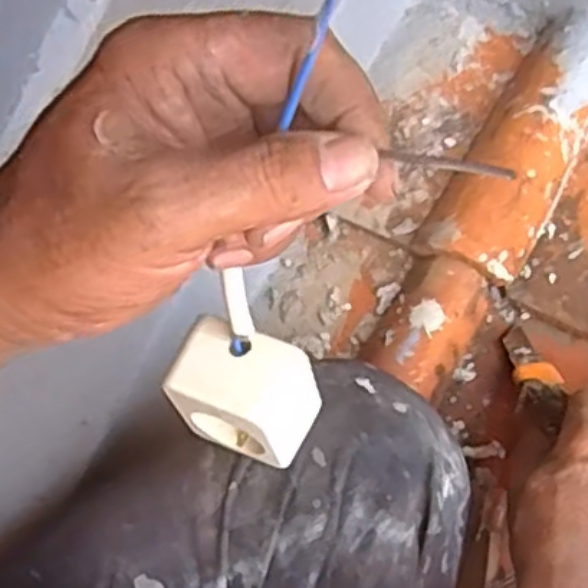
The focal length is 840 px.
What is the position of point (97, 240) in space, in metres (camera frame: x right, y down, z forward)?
(-0.053, -0.013, 0.248)

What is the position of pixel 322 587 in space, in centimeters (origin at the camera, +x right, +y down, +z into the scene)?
(1.3, 14.5, 40.2)

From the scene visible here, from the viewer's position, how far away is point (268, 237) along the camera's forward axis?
28.7cm

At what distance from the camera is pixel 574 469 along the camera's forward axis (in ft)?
1.42

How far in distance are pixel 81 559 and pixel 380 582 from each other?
15.3cm

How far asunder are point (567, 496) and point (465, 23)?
0.37 metres

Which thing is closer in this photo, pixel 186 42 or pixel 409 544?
pixel 186 42

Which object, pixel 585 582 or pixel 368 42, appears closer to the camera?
pixel 585 582

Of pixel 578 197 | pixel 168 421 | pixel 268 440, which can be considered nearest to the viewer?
pixel 268 440

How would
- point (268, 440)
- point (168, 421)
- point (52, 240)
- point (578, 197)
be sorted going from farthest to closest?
point (578, 197)
point (168, 421)
point (268, 440)
point (52, 240)

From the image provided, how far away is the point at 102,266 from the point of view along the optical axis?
0.25 meters

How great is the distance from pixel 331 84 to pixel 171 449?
0.27 metres

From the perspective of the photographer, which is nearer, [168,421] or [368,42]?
[168,421]

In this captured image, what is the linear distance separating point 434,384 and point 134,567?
23.7 centimetres

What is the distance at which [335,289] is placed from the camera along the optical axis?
61.7cm

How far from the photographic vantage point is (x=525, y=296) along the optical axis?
57.5cm

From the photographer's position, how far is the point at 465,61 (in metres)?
0.63

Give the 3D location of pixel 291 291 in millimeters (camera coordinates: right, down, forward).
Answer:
(-1, -1, 626)

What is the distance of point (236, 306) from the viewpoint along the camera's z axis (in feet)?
1.23

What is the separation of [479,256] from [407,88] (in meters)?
0.15

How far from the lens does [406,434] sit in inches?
16.71

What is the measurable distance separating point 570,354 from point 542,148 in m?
0.14

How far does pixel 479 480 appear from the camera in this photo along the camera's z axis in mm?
547
